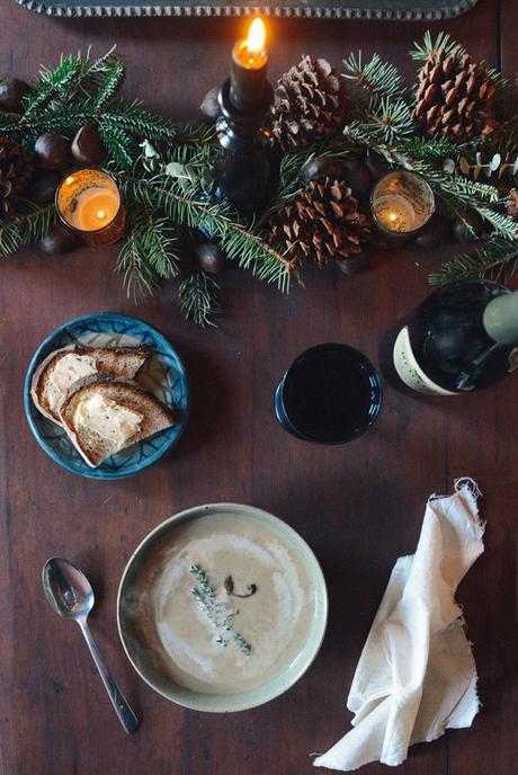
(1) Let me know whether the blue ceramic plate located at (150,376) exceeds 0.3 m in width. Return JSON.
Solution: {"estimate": false}
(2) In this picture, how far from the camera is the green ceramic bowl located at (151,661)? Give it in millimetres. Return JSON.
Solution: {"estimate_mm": 1036}
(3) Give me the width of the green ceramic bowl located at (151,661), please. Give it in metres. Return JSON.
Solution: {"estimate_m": 0.187}
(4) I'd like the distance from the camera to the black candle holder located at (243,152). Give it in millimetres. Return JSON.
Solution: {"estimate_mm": 955}
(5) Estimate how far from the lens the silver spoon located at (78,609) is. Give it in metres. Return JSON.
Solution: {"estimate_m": 1.044}
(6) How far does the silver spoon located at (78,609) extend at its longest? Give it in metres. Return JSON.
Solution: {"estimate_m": 0.175}
